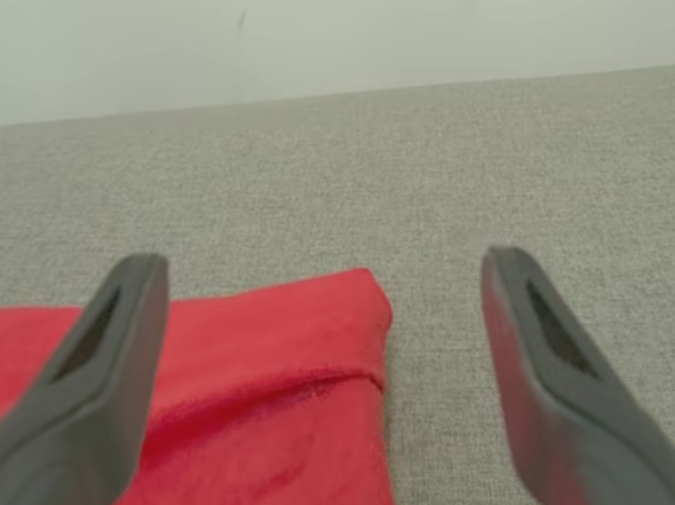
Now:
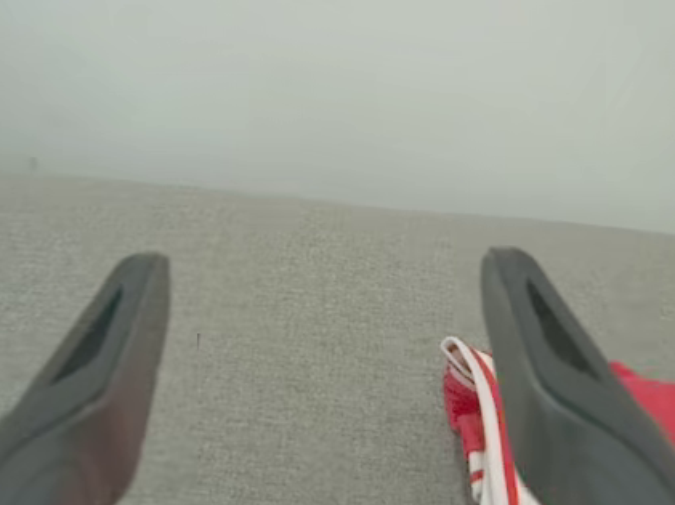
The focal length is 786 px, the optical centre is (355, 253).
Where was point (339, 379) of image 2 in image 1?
[565, 164]
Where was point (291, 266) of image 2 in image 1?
[495, 107]
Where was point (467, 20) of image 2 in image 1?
out of view
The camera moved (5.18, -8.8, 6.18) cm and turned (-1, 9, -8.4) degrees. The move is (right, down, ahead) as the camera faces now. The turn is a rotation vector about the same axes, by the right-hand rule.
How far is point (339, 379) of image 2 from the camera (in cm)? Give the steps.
Same point in image 1: (565, 164)
Lens distortion: small
Without the rotation = (565, 164) rotated by (1, -9, 8.4) degrees = (449, 175)
Shift in y = 175 - 379 = -204 px
Pixels from centre = 175 - 253 = -78 px
Depth = (focal length * move down - pixels from centre * move ahead) / shift = (786 * (-8.8) - (-78) * 6.18) / (-204) = (-6916.8 - (-482.04)) / (-204) = -6434.76 / (-204) = 31.5 cm
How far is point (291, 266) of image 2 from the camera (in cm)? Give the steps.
Same point in image 1: (495, 107)
Lens distortion: small
Without the rotation = (495, 107) rotated by (1, -9, 8.4) degrees = (391, 108)
Shift in y = 108 - 266 = -158 px
Pixels from centre = 108 - 253 = -145 px
Depth = (focal length * move down - pixels from centre * move ahead) / shift = (786 * (-8.8) - (-145) * 6.18) / (-158) = (-6916.8 - (-896.1)) / (-158) = -6020.7 / (-158) = 38.1 cm
